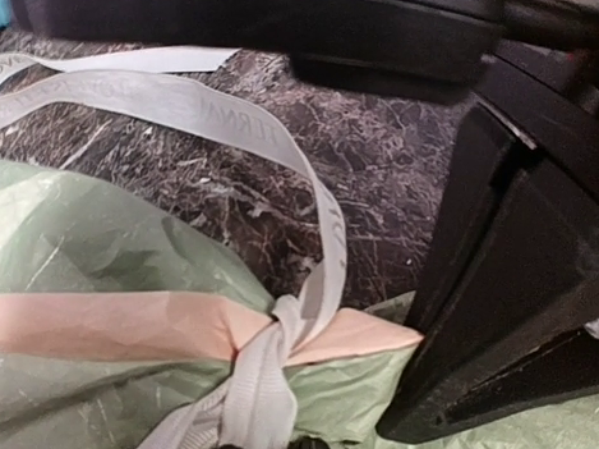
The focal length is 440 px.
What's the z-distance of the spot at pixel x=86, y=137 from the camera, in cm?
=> 19.7 cm
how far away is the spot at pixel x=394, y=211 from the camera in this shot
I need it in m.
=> 0.160 m
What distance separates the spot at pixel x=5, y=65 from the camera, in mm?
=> 226 mm
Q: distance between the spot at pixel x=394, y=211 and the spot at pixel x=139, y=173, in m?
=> 0.108 m
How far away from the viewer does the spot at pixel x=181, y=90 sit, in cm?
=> 19.1 cm
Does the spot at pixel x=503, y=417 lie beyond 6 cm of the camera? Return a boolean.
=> true
